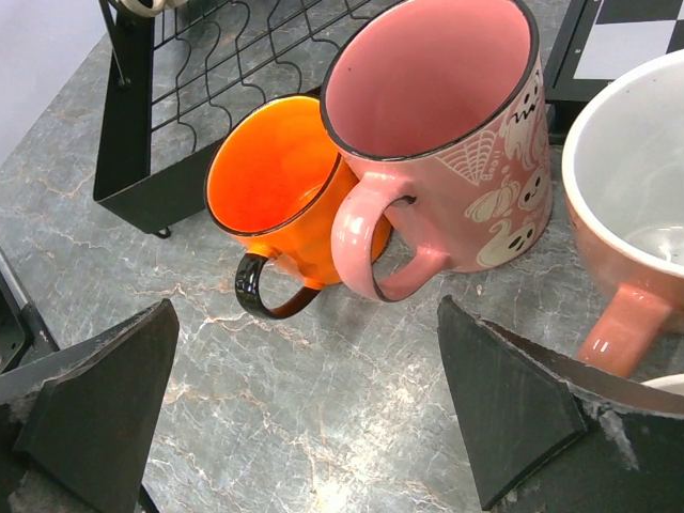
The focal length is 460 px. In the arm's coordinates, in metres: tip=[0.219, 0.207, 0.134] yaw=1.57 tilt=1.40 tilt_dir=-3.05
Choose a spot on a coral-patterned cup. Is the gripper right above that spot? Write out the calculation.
Coral-patterned cup: at (434, 111)
Where the gripper would land: (414, 388)
Offset right in the image ≈ 0.042 m
Offset up in the image ≈ 0.126 m
Image right, in the arm's axes = (cos(yaw), sin(yaw)) = (cos(1.57), sin(1.57)) = (0.001, 1.000)
Image up, in the arm's axes = (-sin(yaw), cos(yaw)) = (-1.000, 0.001)
Move = offset right × image right + offset up × image up = 0.042 × (0.001, 1.000) + 0.126 × (-1.000, 0.001) = (-0.126, 0.042) m
Goal = tip + move = (0.219, 0.207) + (-0.126, 0.042) = (0.093, 0.249) m
Length of the move = √((-0.126)² + 0.042²) = 0.133 m
Lined up (within 0.02 m)? 0.133 ≥ 0.02, so no
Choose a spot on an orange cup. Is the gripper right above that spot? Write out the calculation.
Orange cup: at (280, 179)
Where the gripper would land: (414, 388)
Offset right in the image ≈ -0.060 m
Offset up in the image ≈ 0.128 m
Image right, in the arm's axes = (cos(yaw), sin(yaw)) = (cos(1.57), sin(1.57)) = (0.001, 1.000)
Image up, in the arm's axes = (-sin(yaw), cos(yaw)) = (-1.000, 0.001)
Move = offset right × image right + offset up × image up = -0.060 × (0.001, 1.000) + 0.128 × (-1.000, 0.001) = (-0.128, -0.060) m
Goal = tip + move = (0.219, 0.207) + (-0.128, -0.060) = (0.091, 0.147) m
Length of the move = √((-0.128)² + (-0.060)²) = 0.141 m
Lined up (within 0.02 m)? 0.141 ≥ 0.02, so no
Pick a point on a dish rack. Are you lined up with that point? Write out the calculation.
Dish rack: at (220, 56)
Where the gripper would land: (414, 388)
Offset right in the image ≈ -0.152 m
Offset up in the image ≈ 0.329 m
Image right, in the arm's axes = (cos(yaw), sin(yaw)) = (cos(1.57), sin(1.57)) = (0.001, 1.000)
Image up, in the arm's axes = (-sin(yaw), cos(yaw)) = (-1.000, 0.001)
Move = offset right × image right + offset up × image up = -0.152 × (0.001, 1.000) + 0.329 × (-1.000, 0.001) = (-0.329, -0.152) m
Goal = tip + move = (0.219, 0.207) + (-0.329, -0.152) = (-0.110, 0.055) m
Length of the move = √((-0.329)² + (-0.152)²) = 0.362 m
Lined up (within 0.02 m)? 0.362 ≥ 0.02, so no
